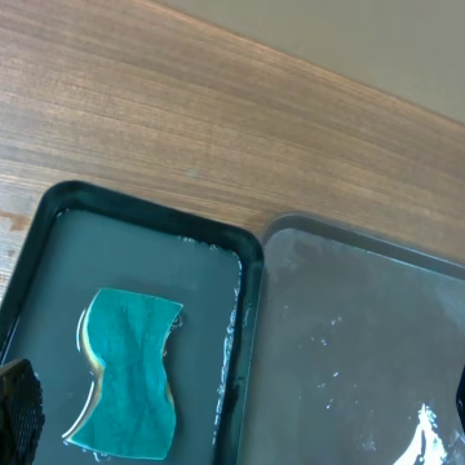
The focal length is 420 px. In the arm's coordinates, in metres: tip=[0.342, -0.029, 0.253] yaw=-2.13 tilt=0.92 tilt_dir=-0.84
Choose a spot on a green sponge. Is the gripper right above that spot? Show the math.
Green sponge: pixel (124, 426)
Going straight down, the gripper lands at: (133, 403)
Offset right in the image ≈ -0.005 m
Offset up in the image ≈ -0.015 m
Image right, in the arm's axes = (cos(yaw), sin(yaw)) = (cos(-2.13), sin(-2.13)) = (-0.531, -0.848)
Image up, in the arm's axes = (-sin(yaw), cos(yaw)) = (0.848, -0.531)
Move = offset right × image right + offset up × image up = -0.005 × (-0.531, -0.848) + (-0.015) × (0.848, -0.531) = (-0.010, 0.012) m
Goal = tip + move = (0.342, -0.029) + (-0.010, 0.012) = (0.332, -0.017) m
Length of the move = √((-0.010)² + 0.012²) = 0.016 m
Lined up (within 0.02 m)? 0.016 < 0.02, so yes
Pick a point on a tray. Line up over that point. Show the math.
Tray: pixel (380, 315)
Going straight down, the gripper lands at: (133, 403)
Offset right in the image ≈ 0.245 m
Offset up in the image ≈ 0.091 m
Image right, in the arm's axes = (cos(yaw), sin(yaw)) = (cos(-2.13), sin(-2.13)) = (-0.531, -0.848)
Image up, in the arm's axes = (-sin(yaw), cos(yaw)) = (0.848, -0.531)
Move = offset right × image right + offset up × image up = 0.245 × (-0.531, -0.848) + 0.091 × (0.848, -0.531) = (-0.053, -0.256) m
Goal = tip + move = (0.342, -0.029) + (-0.053, -0.256) = (0.289, -0.285) m
Length of the move = √((-0.053)² + (-0.256)²) = 0.261 m
Lined up before the move (within 0.02 m)? 0.261 ≥ 0.02, so no
